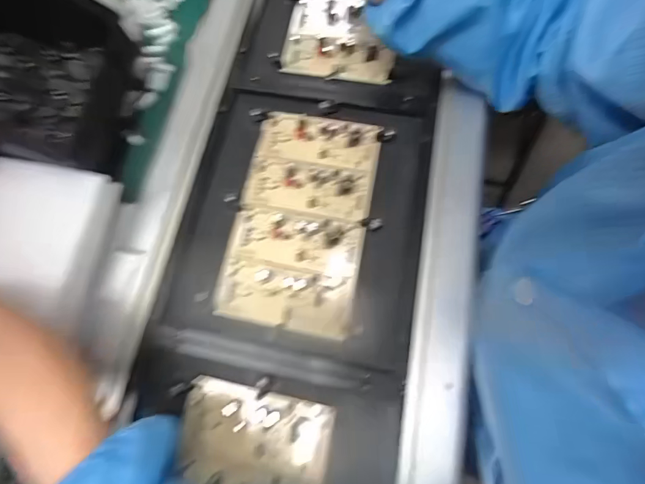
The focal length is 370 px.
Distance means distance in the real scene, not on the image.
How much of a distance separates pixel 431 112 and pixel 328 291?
222 millimetres

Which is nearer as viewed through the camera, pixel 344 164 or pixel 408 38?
pixel 408 38

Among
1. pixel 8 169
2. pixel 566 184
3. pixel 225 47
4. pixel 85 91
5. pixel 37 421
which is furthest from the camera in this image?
pixel 225 47

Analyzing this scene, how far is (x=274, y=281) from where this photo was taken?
1.167 feet

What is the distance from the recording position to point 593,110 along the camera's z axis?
0.301m

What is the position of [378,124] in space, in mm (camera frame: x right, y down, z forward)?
(60, -129, 402)

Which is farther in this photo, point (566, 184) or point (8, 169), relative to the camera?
point (8, 169)

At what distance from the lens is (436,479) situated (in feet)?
0.982

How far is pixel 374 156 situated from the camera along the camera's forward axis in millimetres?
393

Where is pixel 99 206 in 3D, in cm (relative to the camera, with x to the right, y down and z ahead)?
(-20.2, -3.3, 32.1)

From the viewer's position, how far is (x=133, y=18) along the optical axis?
41.5cm

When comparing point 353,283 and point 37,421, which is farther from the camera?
point 353,283

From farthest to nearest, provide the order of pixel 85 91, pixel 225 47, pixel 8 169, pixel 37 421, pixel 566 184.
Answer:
pixel 225 47 → pixel 85 91 → pixel 8 169 → pixel 566 184 → pixel 37 421

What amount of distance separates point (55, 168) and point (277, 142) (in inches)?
8.20

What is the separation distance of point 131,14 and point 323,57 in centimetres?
23.4

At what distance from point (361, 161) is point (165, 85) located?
0.782 ft

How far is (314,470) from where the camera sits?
320 millimetres

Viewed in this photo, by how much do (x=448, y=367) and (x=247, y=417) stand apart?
7.04 inches

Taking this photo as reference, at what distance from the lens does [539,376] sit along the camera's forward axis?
0.815 feet

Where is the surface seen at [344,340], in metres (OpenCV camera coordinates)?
(0.019, 0.090, 0.344)

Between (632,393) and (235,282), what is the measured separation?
11.38 inches

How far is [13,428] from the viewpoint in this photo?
0.725 feet

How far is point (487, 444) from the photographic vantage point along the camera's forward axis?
281 mm
